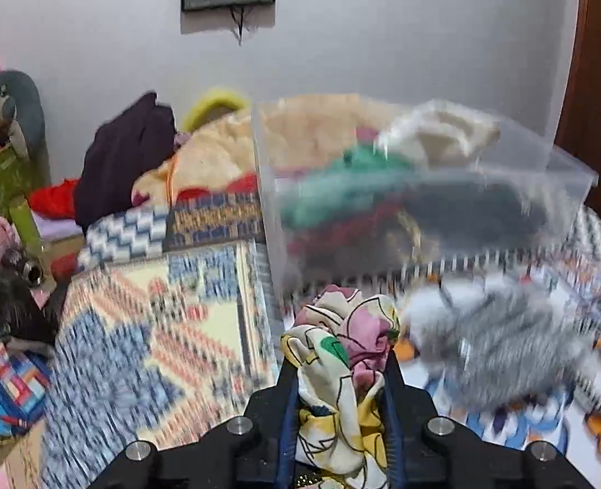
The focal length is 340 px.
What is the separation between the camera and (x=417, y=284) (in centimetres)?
20.7

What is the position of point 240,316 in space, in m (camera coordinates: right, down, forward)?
(-0.036, 0.041, 0.193)

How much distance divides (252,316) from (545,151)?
0.282 metres

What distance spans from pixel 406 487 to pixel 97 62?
5.637 feet

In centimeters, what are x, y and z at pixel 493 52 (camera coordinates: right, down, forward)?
(104.2, -113.3, 148.6)

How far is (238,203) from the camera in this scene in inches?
11.63

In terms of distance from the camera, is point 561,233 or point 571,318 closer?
point 571,318

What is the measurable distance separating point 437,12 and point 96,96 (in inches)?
66.08

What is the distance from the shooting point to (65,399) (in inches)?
5.74

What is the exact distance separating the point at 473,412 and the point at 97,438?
18.7 cm

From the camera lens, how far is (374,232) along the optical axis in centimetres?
18.8

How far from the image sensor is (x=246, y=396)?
15.2 centimetres

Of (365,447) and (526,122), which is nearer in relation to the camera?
(365,447)

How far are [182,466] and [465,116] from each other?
0.235m

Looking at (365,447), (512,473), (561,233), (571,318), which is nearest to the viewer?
(512,473)

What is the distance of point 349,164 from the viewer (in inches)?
7.91

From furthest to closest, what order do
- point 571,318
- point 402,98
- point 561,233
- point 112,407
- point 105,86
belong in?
point 402,98 > point 105,86 > point 561,233 > point 571,318 > point 112,407

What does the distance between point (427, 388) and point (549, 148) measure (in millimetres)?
242

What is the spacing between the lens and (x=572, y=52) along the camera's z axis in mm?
1457

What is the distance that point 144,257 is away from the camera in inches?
9.56

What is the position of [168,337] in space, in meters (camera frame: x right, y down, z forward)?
(-0.078, 0.052, 0.183)

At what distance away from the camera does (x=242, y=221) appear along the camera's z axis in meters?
0.273

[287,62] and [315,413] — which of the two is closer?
[315,413]
